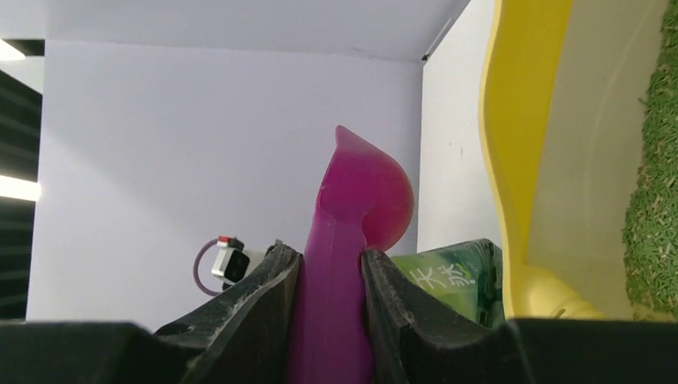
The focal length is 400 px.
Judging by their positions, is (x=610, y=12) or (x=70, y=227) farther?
(x=70, y=227)

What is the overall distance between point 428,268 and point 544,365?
0.388 meters

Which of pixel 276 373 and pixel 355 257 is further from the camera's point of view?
pixel 355 257

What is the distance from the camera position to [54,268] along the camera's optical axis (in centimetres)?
92.2

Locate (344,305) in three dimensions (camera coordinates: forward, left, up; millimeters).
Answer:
(107, -1, -31)

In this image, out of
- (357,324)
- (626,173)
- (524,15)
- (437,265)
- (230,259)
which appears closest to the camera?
(357,324)

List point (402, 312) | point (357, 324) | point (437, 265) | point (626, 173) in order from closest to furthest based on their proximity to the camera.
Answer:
point (402, 312) < point (357, 324) < point (626, 173) < point (437, 265)

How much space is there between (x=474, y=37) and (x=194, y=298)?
0.826 meters

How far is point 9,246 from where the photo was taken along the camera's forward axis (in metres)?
3.094

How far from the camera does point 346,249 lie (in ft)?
0.423

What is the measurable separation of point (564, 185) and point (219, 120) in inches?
33.31

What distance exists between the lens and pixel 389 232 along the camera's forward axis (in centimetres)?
16.4

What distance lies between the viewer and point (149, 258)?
37.17 inches

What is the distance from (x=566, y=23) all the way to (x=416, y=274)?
248mm

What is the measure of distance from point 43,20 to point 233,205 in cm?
57.9

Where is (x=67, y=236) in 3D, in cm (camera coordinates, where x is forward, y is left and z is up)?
(93.1, 65.0, -10.8)

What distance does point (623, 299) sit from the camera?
314 millimetres

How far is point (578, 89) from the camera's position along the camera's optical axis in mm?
305

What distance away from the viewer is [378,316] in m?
0.086

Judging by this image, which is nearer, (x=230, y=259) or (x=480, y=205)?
(x=230, y=259)

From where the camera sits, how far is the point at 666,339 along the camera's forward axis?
32 millimetres

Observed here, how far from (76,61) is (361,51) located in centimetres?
71.0

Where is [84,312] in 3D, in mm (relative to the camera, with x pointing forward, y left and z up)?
(921, 605, -286)
